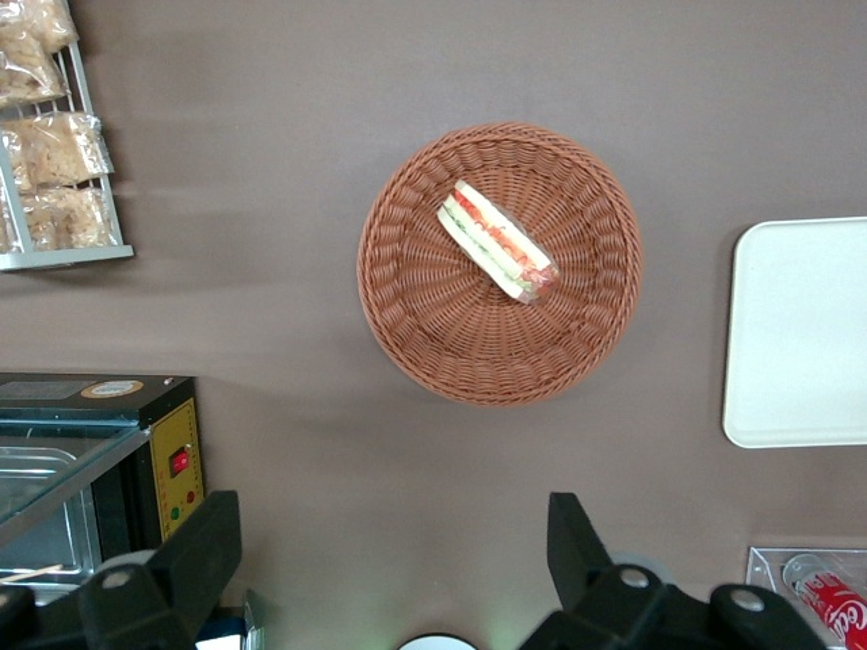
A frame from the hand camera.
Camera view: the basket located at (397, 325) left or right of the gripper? left
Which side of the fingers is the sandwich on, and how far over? right 70 mm
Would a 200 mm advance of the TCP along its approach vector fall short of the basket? yes
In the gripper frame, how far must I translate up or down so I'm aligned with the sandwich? up 78 mm
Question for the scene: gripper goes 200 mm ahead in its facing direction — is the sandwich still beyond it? yes
